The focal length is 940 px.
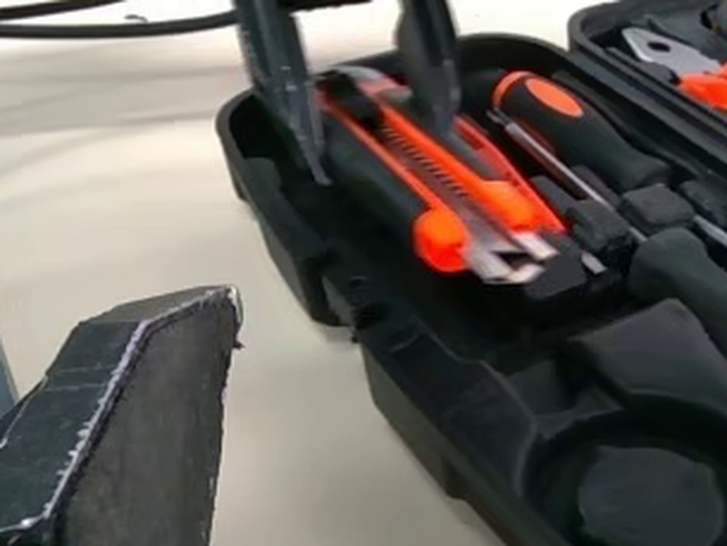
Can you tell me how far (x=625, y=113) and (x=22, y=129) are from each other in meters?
0.239

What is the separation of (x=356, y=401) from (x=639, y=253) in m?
0.091

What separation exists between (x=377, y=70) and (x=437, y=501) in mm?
173

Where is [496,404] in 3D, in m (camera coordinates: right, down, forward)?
(0.033, 0.032, 0.225)

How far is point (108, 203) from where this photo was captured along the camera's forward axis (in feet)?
1.133

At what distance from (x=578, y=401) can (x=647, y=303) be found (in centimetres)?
5.3

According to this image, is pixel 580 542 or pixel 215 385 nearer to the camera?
pixel 215 385

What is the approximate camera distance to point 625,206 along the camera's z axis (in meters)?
0.281

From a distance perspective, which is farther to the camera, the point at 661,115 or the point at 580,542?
the point at 661,115

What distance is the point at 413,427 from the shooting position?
226 mm

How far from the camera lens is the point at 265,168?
1.013 feet

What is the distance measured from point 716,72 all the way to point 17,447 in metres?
0.337

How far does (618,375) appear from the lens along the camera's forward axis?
0.742ft

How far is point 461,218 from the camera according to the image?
260 millimetres

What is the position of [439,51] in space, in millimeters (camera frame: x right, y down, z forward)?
(25, -72, 305)

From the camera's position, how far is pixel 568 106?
0.324 m

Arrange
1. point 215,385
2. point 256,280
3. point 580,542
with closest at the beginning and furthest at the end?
point 215,385
point 580,542
point 256,280

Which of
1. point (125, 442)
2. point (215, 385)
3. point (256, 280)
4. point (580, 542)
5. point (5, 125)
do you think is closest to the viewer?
point (125, 442)

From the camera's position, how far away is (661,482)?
8.06 inches

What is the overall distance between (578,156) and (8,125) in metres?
0.234

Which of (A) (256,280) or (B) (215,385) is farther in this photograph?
(A) (256,280)

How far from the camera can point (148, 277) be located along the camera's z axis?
0.306 m

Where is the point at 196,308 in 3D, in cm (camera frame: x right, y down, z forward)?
(-1.5, 0.3, 9.1)
